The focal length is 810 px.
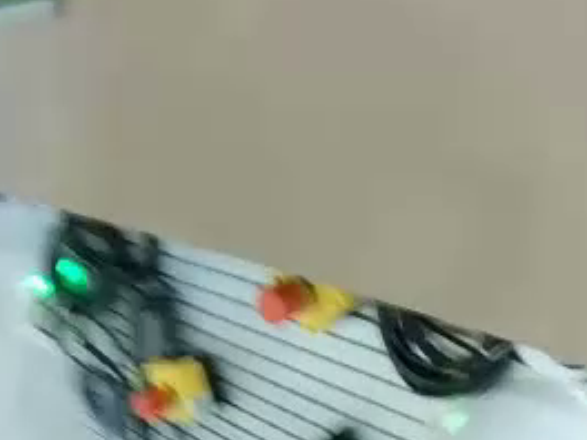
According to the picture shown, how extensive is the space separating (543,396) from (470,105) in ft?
0.820

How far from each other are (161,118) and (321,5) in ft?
0.739

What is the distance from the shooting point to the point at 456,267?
537 mm

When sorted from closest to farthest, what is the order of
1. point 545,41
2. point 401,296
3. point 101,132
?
1. point 545,41
2. point 401,296
3. point 101,132

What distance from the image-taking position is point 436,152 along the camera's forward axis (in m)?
0.515

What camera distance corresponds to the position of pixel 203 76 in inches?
25.26

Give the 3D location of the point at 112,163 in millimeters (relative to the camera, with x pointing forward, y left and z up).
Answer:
(787, 177, 58)

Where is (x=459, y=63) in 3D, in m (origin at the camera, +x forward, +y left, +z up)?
(0.482, -0.102, 0.095)

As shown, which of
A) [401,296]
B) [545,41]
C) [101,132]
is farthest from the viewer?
[101,132]

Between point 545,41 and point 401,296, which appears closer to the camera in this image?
point 545,41

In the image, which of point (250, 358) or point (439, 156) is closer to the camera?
point (439, 156)

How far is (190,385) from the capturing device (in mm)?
964

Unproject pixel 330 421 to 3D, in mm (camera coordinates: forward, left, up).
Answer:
(832, -42, -209)

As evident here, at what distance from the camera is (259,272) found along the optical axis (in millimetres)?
836

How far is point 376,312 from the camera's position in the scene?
72.7 cm

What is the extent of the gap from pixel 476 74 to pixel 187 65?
26.3 centimetres

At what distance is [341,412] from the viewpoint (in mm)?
809

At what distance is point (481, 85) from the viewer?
477 mm

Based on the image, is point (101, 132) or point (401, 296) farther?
point (101, 132)

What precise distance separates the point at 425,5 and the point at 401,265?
18.3 centimetres

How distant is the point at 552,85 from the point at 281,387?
1.762 ft

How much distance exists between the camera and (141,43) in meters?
0.686

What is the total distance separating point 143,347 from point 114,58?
42.3 centimetres
